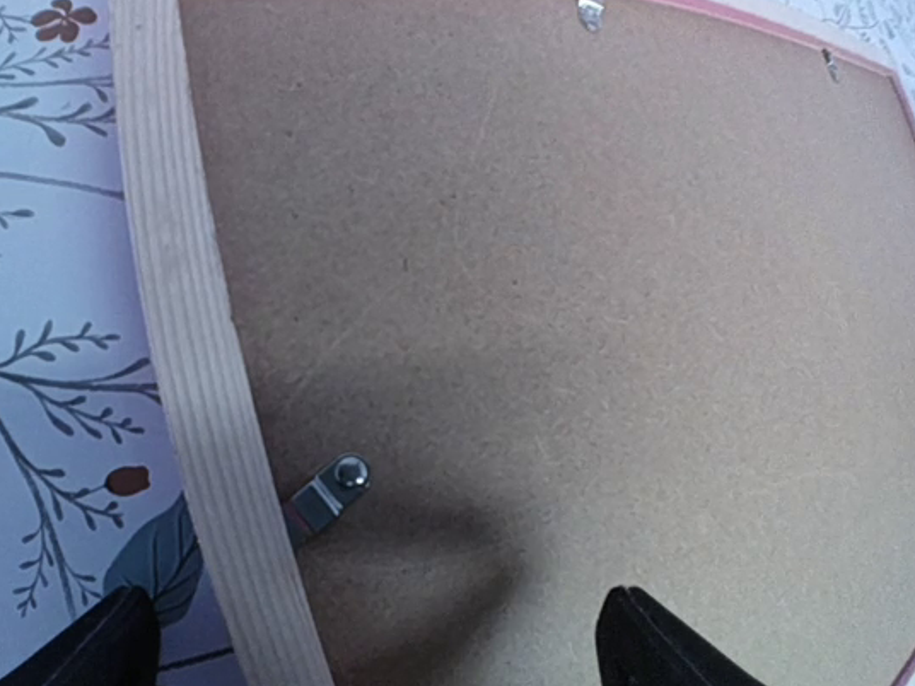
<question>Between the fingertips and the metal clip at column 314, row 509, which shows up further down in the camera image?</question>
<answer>The fingertips</answer>
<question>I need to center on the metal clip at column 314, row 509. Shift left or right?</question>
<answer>Left</answer>
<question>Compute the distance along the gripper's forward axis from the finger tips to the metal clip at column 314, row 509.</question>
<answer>~0.021 m</answer>
